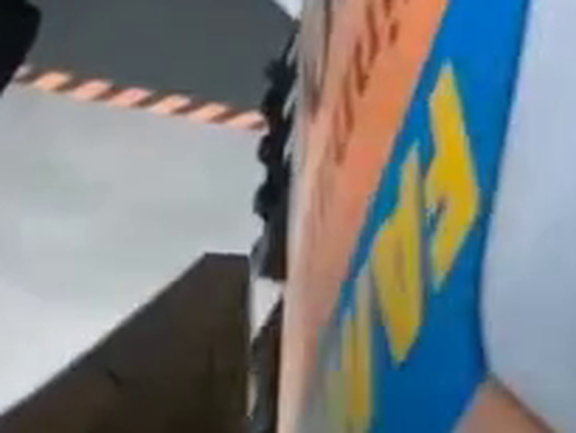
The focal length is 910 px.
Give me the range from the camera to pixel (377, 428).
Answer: 8.8 cm
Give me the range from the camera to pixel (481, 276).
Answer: 7.0 cm
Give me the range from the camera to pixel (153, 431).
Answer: 6.5 cm
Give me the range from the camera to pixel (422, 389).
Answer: 7.9 cm
